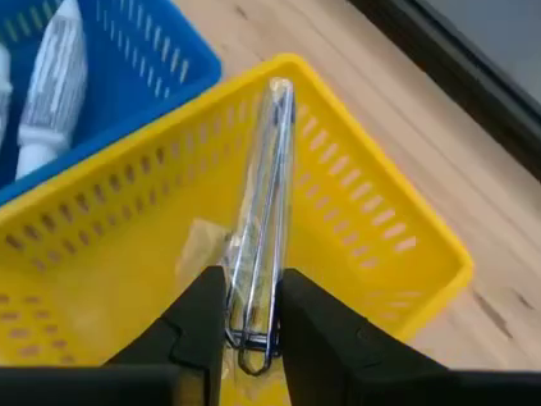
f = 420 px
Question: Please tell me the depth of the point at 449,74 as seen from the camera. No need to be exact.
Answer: Maybe 10in.

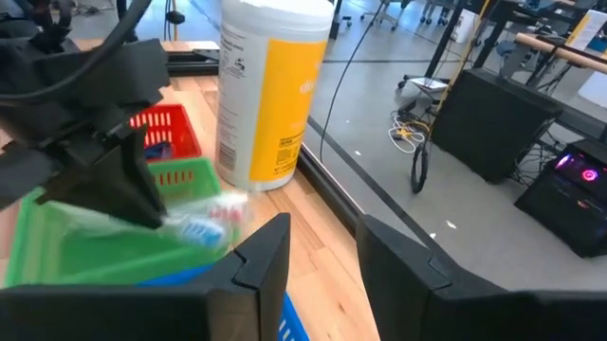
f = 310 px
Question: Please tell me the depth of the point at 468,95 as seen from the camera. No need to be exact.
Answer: Maybe 80in.

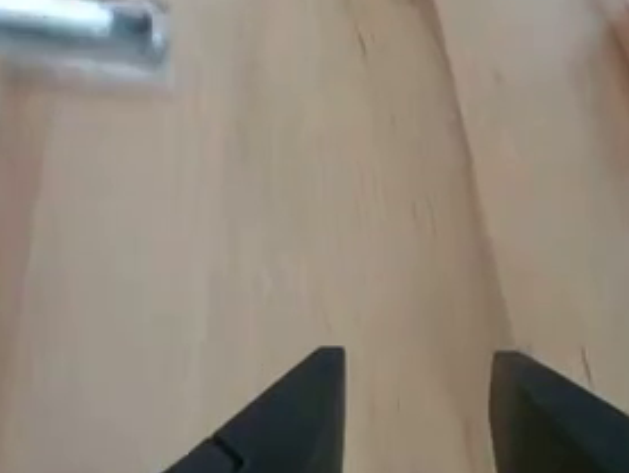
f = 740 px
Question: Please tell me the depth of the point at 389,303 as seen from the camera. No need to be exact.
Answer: Maybe 8in.

